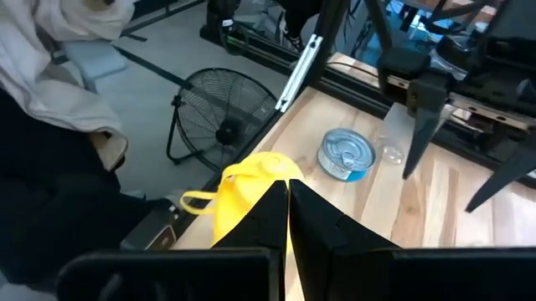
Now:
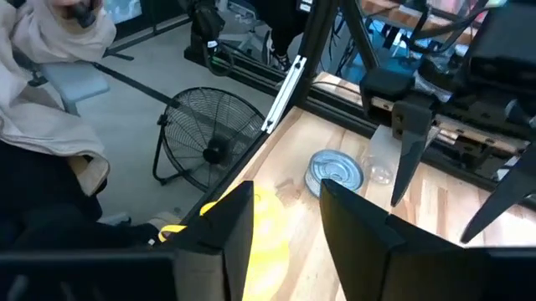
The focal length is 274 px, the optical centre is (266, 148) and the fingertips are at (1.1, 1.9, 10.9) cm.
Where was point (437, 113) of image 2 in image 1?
[451, 91]
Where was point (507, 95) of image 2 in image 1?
[521, 74]
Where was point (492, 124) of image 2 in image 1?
[505, 102]
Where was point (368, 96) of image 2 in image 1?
[384, 74]
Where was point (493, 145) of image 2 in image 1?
[504, 122]
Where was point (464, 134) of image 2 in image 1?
[476, 111]
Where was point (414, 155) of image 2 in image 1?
[427, 132]
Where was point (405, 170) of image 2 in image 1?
[418, 145]
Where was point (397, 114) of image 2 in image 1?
[412, 92]
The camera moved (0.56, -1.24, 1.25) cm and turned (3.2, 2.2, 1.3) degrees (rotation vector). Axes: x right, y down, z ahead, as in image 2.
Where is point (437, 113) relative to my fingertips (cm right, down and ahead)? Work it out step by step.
In image 1: (451, 91)
Lens distortion: small
With the camera's turn undone = (451, 91) rotated by (-3.2, -2.2, -1.3) degrees = (433, 104)
Parallax in y = 104 − 113 = -9 px, too small to triangulate
Estimated depth ≈ 21.6 cm
Right of the camera = (x − centre x) × depth / focal length = (437 − 266) × 21.6 / 274 = 13.5 cm
Down from the camera = (y − centre y) × depth / focal length = (113 − 148) × 21.6 / 274 = -2.8 cm
From the fingertips = (right, down, depth) − fingertips = (13.5, -2.8, 21.6) − (1.1, 1.9, 10.9) = (12.4, -4.7, 10.7) cm
Is that point where the fingertips would close? no
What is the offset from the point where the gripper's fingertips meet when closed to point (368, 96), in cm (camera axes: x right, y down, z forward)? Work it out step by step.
In image 1: (384, 74)
Lens distortion: small, but the shift is too small to rely on once the turn is undone
Estimated depth ≈ 24.0 cm
Right of the camera = (x − centre x) × depth / focal length = (368 − 266) × 24.0 / 274 = 8.9 cm
Down from the camera = (y − centre y) × depth / focal length = (96 − 148) × 24.0 / 274 = -4.6 cm
From the fingertips = (right, down, depth) − fingertips = (8.9, -4.6, 24.0) − (1.1, 1.9, 10.9) = (7.8, -6.5, 13.1) cm
Is that point where the fingertips would close? no
